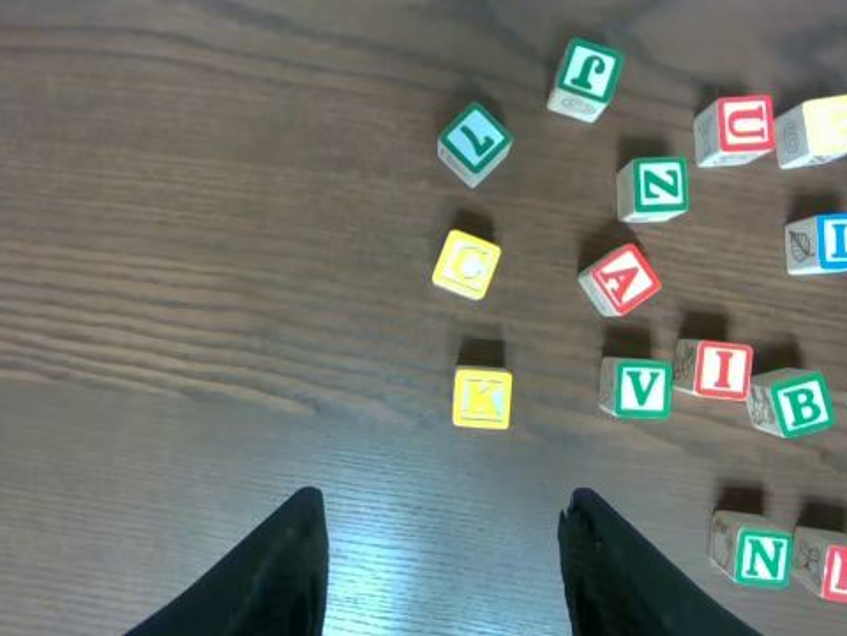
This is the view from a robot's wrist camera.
the yellow-lettered cube at 468,257 along-axis offset from fingertips = 22.1cm
the yellow-lettered cube at 468,257 lateral side relative to the gripper = right
